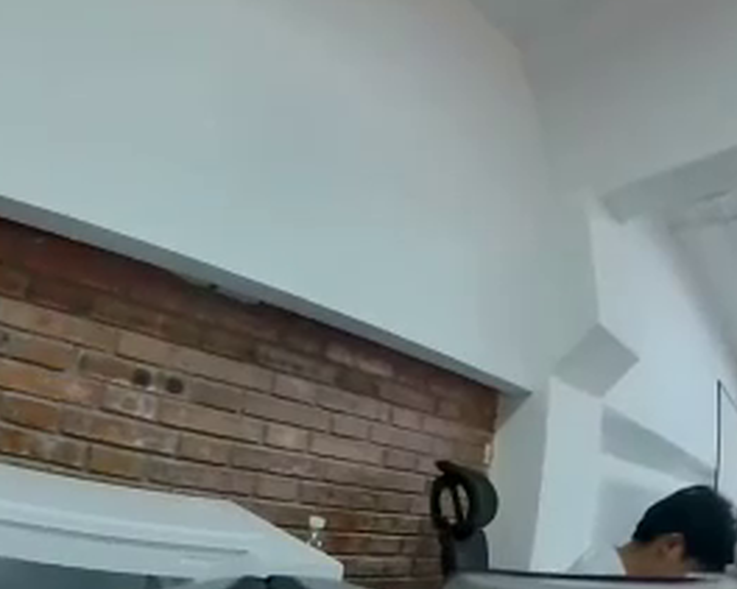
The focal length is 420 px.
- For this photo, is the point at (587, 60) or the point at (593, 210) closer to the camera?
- the point at (593, 210)
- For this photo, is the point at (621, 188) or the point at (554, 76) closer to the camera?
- the point at (621, 188)
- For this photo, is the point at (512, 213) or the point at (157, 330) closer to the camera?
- the point at (157, 330)
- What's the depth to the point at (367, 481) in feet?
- approximately 3.3 feet
